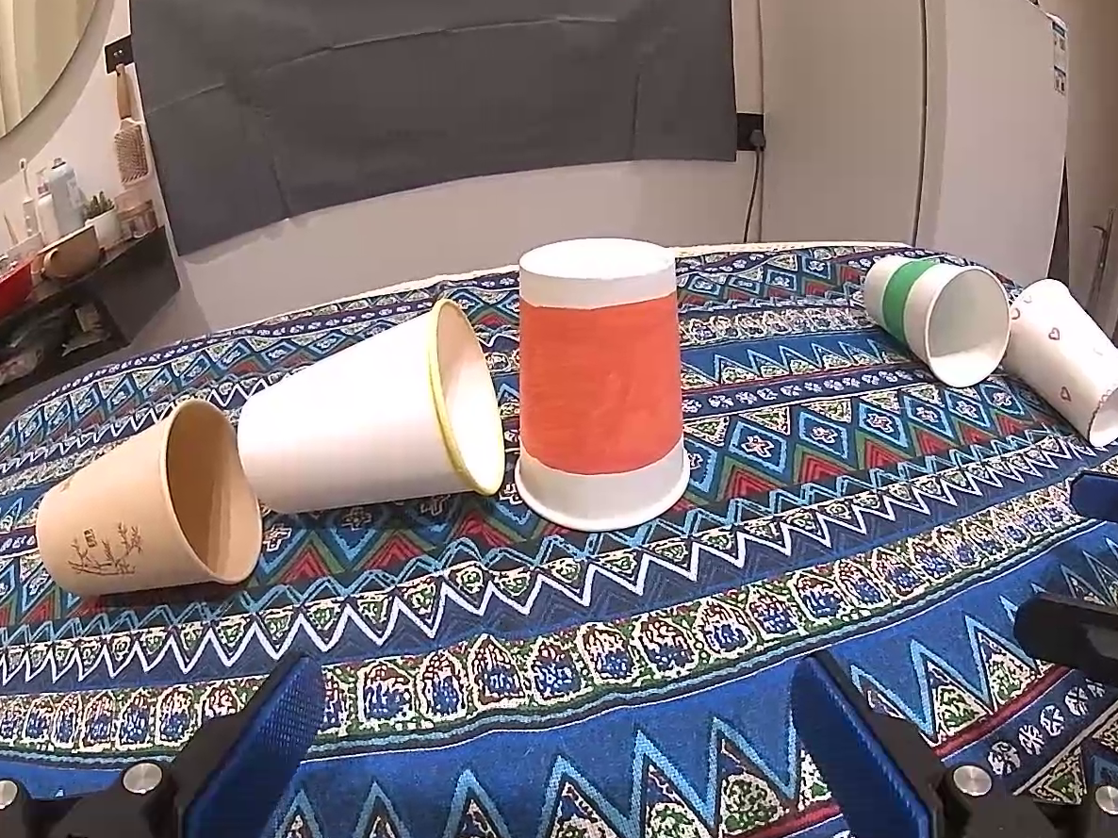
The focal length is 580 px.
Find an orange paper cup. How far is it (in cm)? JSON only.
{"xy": [600, 345], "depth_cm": 18.0}
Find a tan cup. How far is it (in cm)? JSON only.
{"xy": [160, 511], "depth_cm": 15.7}
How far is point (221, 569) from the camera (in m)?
0.198
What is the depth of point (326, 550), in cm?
21.1
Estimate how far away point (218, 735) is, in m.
0.076
